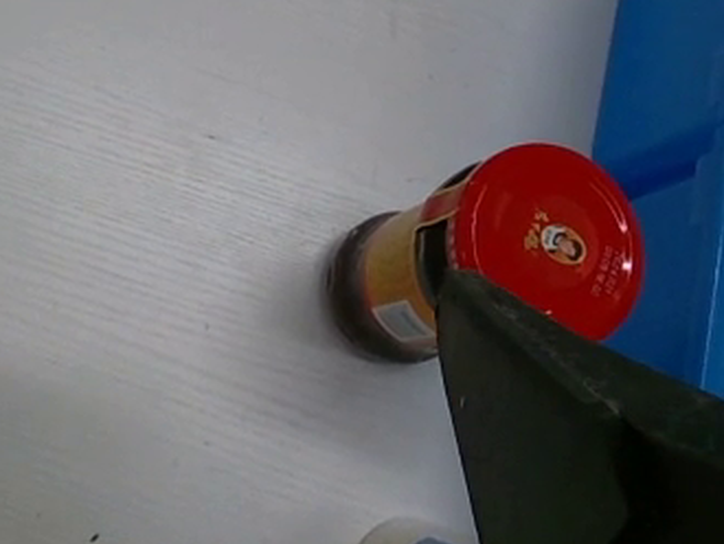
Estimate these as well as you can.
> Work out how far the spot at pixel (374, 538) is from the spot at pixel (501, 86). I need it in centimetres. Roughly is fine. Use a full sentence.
The real-world distance between the spot at pixel (374, 538) and the spot at pixel (501, 86) is approximately 22 centimetres.
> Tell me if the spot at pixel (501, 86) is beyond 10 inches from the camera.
Yes.
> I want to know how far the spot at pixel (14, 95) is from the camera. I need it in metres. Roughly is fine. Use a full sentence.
The estimated depth of the spot at pixel (14, 95) from the camera is 0.35 metres.
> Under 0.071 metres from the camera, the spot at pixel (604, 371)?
No.
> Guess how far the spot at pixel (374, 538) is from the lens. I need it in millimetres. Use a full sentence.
Looking through the camera, the spot at pixel (374, 538) is about 379 millimetres away.
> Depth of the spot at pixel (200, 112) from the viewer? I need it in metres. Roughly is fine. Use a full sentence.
The camera sees the spot at pixel (200, 112) at a depth of 0.38 metres.
